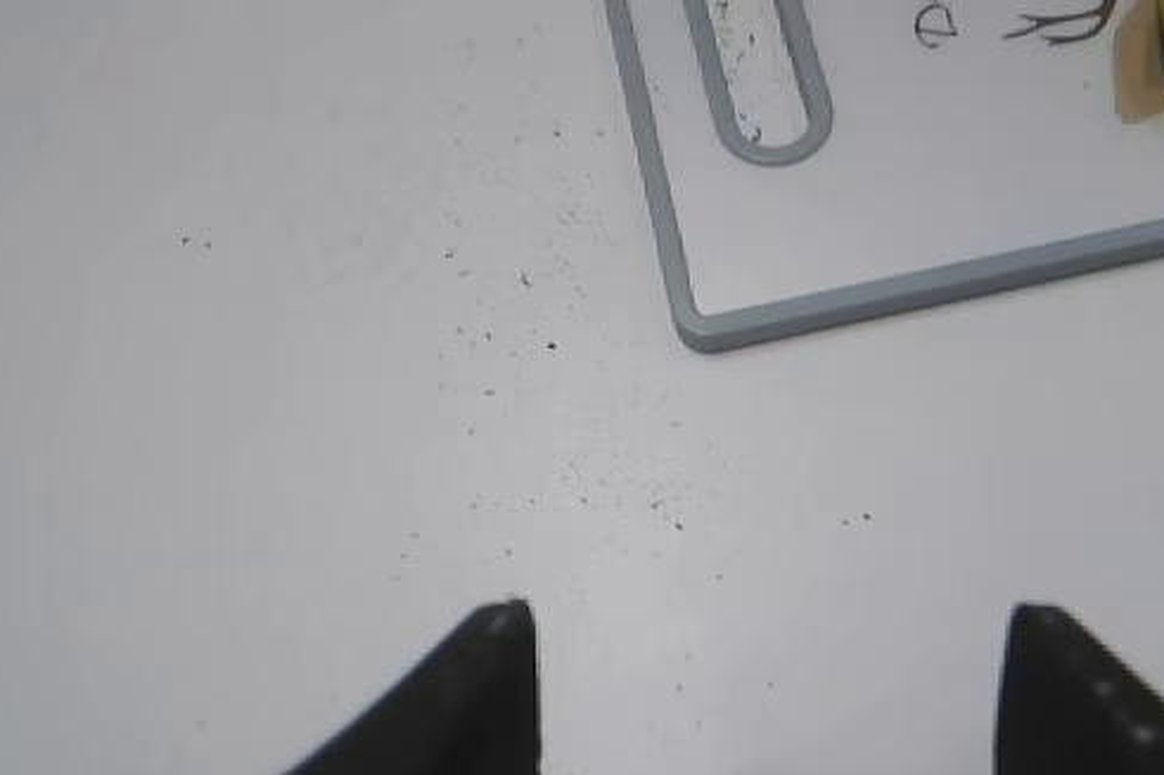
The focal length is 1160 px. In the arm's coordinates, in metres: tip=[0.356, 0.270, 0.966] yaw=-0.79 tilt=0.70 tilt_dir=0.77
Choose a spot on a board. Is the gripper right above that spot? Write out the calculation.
Board: at (1003, 138)
Going straight down, the gripper lands at: (746, 764)
Gap right in the image ≈ 0.083 m
Gap up in the image ≈ 0.203 m
Image right, in the arm's axes = (cos(yaw), sin(yaw)) = (cos(-0.79), sin(-0.79)) = (0.704, -0.710)
Image up, in the arm's axes = (-sin(yaw), cos(yaw)) = (0.710, 0.704)
Move = gap right × image right + gap up × image up = 0.083 × (0.704, -0.710) + 0.203 × (0.710, 0.704) = (0.203, 0.084) m
Target = tip + move = (0.356, 0.270) + (0.203, 0.084) = (0.559, 0.354) m
Distance to move = √(0.203² + 0.084²) = 0.220 m
Lined up (within 0.02 m)? 0.220 ≥ 0.02, so no
